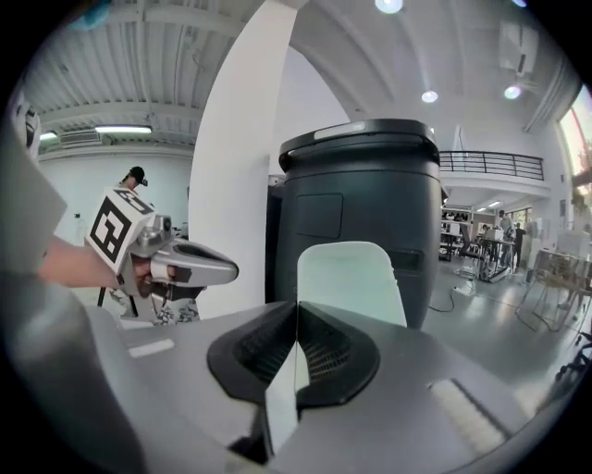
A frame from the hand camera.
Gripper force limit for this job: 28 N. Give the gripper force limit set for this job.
28 N
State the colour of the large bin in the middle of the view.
The large bin is black.
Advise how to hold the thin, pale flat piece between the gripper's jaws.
Grip gently but securely, without bending it
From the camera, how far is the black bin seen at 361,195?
330 mm
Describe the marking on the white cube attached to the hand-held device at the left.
Black-and-white square fiducial marker
